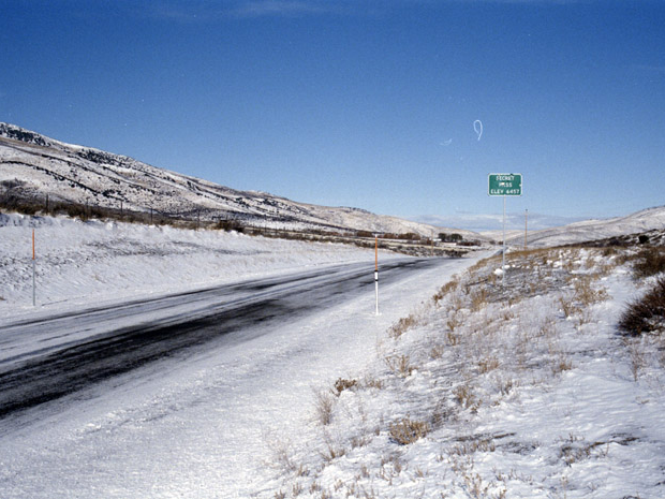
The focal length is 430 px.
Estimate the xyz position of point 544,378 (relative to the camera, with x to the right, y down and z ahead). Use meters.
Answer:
(2.45, 1.49, 4.98)

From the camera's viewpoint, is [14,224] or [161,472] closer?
[161,472]

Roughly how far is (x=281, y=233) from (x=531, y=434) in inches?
1789

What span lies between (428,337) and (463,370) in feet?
8.57

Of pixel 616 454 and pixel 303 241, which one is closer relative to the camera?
pixel 616 454

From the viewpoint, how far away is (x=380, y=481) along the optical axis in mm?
3416

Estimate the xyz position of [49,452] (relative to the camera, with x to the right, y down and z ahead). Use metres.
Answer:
(-2.79, 2.00, 4.34)

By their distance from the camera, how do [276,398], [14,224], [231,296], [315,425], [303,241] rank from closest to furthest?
[315,425] < [276,398] < [231,296] < [14,224] < [303,241]

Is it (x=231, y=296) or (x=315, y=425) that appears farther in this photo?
(x=231, y=296)

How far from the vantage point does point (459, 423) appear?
13.9ft

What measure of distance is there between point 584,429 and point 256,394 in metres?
3.93

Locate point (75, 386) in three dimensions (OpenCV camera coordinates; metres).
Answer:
(-3.63, 1.94, 6.20)

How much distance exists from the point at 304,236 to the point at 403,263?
19985mm

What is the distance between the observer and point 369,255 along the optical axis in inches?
1686

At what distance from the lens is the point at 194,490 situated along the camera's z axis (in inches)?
144

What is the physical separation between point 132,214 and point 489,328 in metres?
33.0

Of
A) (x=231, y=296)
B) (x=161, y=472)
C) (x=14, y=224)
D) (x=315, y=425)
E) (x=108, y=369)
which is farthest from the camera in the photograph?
(x=14, y=224)

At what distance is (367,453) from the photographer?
3933 millimetres

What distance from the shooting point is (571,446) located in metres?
3.36

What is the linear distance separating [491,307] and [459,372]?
479cm

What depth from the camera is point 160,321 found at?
10800mm

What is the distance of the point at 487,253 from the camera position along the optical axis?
53.5 m

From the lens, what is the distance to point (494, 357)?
6.02 metres
